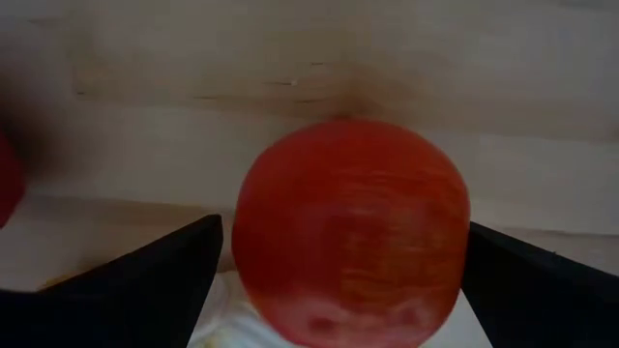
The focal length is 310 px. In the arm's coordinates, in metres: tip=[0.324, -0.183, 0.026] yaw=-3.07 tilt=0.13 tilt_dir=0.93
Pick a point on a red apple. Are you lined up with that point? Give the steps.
Red apple: pixel (353, 232)
Going straight down, the gripper lands at: (340, 231)
Error right in the image ≈ 0.003 m
Error up in the image ≈ 0.022 m
Image right, in the arm's axes = (cos(yaw), sin(yaw)) = (cos(-3.07), sin(-3.07)) = (-0.997, -0.072)
Image up, in the arm's axes = (-sin(yaw), cos(yaw)) = (0.072, -0.997)
Move = error right × image right + error up × image up = 0.003 × (-0.997, -0.072) + 0.022 × (0.072, -0.997) = (-0.001, -0.022) m
New position = tip + move = (0.324, -0.183) + (-0.001, -0.022) = (0.323, -0.205) m
Distance to move = √((-0.001)² + (-0.022)²) = 0.022 m
Lined up (within 0.02 m)? 0.022 ≥ 0.02, so no
